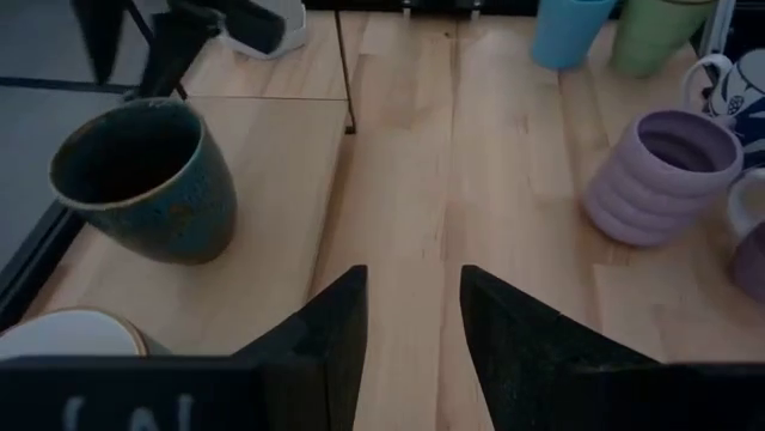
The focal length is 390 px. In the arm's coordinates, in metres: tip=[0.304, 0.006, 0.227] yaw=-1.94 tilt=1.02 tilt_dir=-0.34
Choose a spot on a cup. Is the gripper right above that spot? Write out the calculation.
Cup: at (695, 155)
Going straight down, the gripper lands: below the picture
Offset right in the picture: about 0.257 m
Offset up in the picture: about 0.205 m
Picture right, in the arm's axes = (cos(yaw), sin(yaw)) = (cos(-1.94), sin(-1.94)) = (-0.361, -0.933)
Picture up, in the arm's axes = (-sin(yaw), cos(yaw)) = (0.933, -0.361)
Move = offset right * picture right + offset up * picture up = 0.257 * (-0.361, -0.933) + 0.205 * (0.933, -0.361) = (0.098, -0.314) m
Goal = tip + move = (0.304, 0.006) + (0.098, -0.314) = (0.402, -0.308) m
Distance to move = sqrt(0.098^2 + (-0.314)^2) = 0.329 m
Lined up (within 0.02 m)? 0.329 >= 0.02, so no
